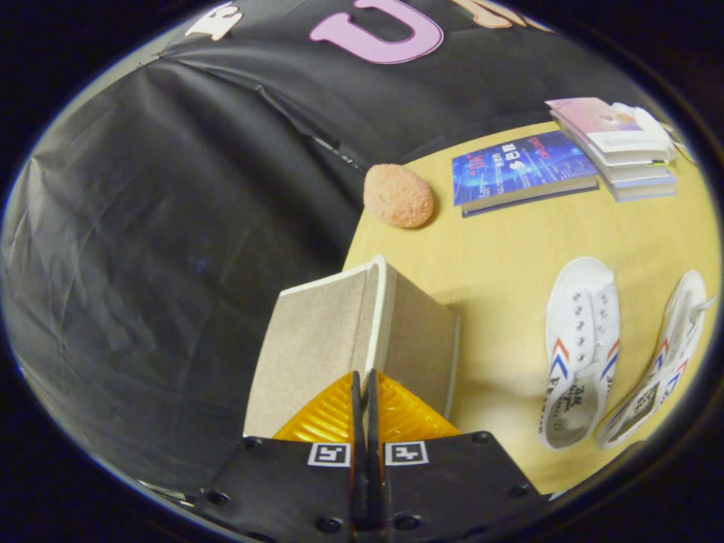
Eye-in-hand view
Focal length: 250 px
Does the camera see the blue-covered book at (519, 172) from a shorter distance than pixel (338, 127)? yes
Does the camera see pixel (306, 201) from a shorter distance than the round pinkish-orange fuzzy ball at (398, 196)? no
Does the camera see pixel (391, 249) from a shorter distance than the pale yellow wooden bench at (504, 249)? no
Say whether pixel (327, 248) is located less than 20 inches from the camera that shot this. no
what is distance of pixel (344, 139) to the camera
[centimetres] 80.3 centimetres or so.
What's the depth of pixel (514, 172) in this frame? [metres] About 0.380 metres from the camera.
